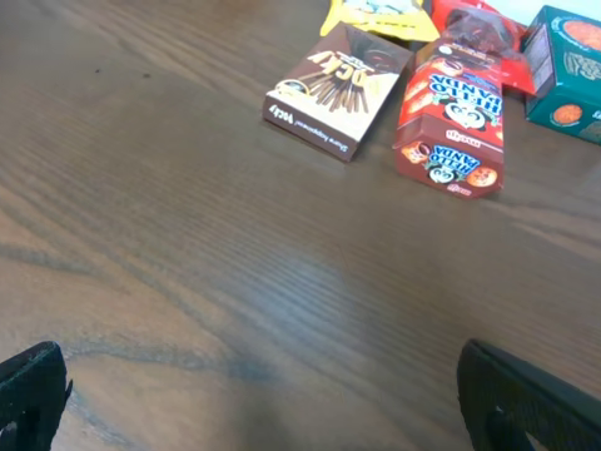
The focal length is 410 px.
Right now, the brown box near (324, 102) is 9 inches from the gripper tips.
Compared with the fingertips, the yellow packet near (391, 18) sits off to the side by 5 inches to the right.
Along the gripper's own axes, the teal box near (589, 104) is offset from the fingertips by 11 inches to the right, 1 inch up and 11 inches forward.
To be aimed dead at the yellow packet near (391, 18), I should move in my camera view up.
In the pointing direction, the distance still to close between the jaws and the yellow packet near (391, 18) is 14 inches.
